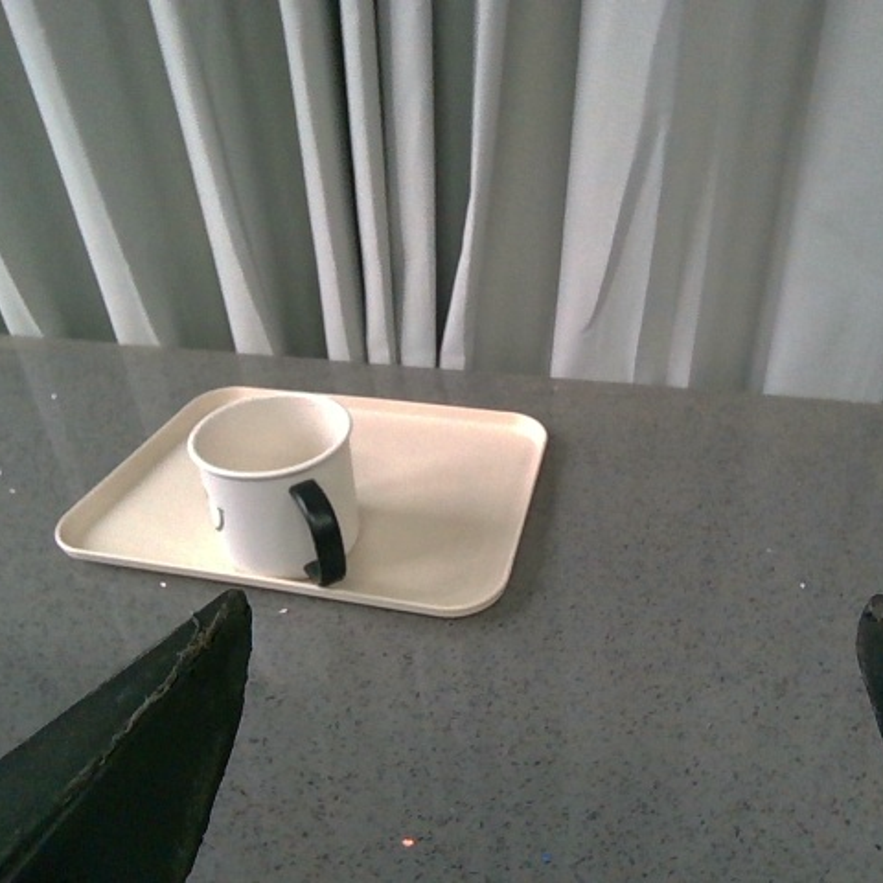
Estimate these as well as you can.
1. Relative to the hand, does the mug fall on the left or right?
Left, judging by the image.
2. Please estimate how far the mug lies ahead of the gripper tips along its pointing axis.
34.0cm forward.
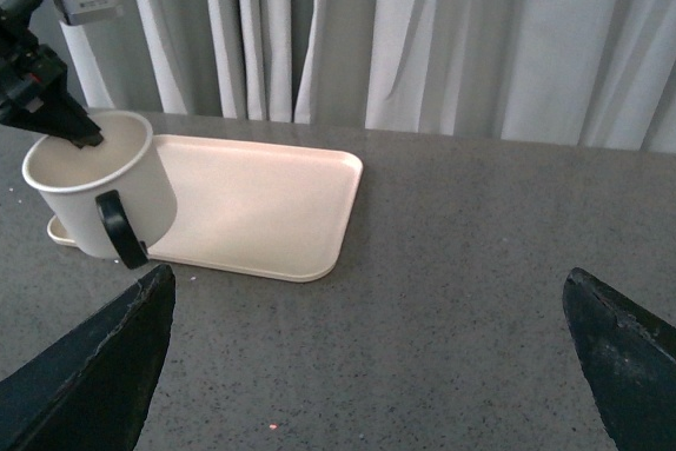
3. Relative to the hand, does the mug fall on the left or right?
Left, judging by the image.
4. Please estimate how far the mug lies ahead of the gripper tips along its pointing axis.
19.9cm forward.
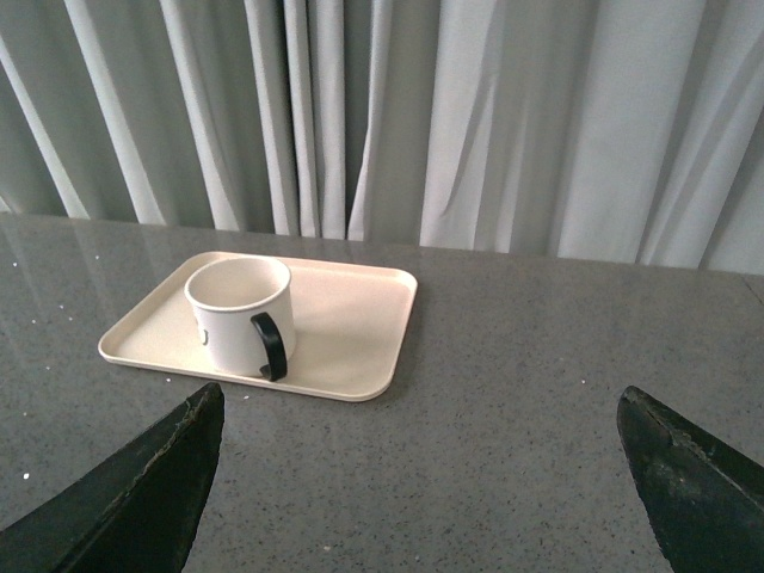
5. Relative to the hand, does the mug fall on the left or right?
Left, judging by the image.
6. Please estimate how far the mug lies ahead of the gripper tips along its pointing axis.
26.6cm forward.
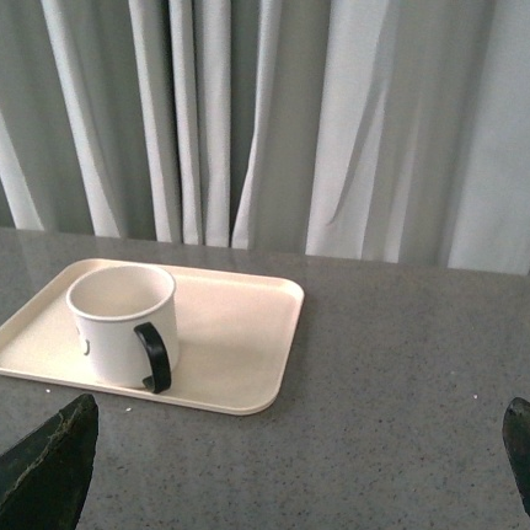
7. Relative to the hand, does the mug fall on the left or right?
Left, judging by the image.
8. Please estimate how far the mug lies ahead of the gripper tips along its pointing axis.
26.5cm forward.
